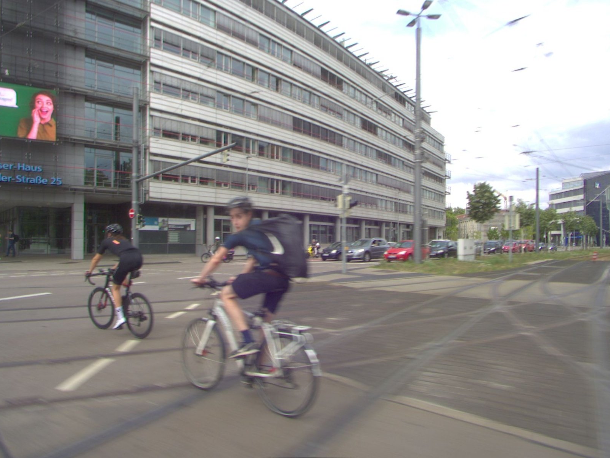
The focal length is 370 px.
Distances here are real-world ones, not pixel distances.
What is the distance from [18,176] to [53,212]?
24.8ft

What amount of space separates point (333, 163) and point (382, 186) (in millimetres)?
12012

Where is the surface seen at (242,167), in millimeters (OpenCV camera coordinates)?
(-5584, -5332, 33827)

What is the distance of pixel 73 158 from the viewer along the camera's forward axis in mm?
26660

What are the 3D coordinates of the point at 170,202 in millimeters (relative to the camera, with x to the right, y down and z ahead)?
(-10778, -2007, 30259)

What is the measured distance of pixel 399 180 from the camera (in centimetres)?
5809

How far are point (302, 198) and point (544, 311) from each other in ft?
106

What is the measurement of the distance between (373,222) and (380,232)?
7.59 feet

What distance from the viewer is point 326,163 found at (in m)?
43.2

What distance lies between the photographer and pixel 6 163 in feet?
81.6

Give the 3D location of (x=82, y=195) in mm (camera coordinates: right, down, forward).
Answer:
(-15839, -2288, 26865)

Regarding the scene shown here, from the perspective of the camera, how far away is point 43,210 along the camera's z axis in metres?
33.0

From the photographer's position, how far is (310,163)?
40.8 metres

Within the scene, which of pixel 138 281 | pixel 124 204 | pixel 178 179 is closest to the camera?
pixel 138 281

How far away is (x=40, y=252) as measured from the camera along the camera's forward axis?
30.3 metres

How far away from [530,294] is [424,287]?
3.11m

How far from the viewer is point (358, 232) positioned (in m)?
50.7

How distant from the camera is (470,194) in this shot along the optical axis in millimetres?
29087

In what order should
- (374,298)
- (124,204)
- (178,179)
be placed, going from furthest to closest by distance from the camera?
(178,179) → (124,204) → (374,298)

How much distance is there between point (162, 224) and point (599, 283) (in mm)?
28707

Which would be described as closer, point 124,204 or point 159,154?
point 159,154

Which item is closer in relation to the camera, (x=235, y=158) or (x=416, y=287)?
(x=416, y=287)

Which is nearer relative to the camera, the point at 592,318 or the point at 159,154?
the point at 592,318
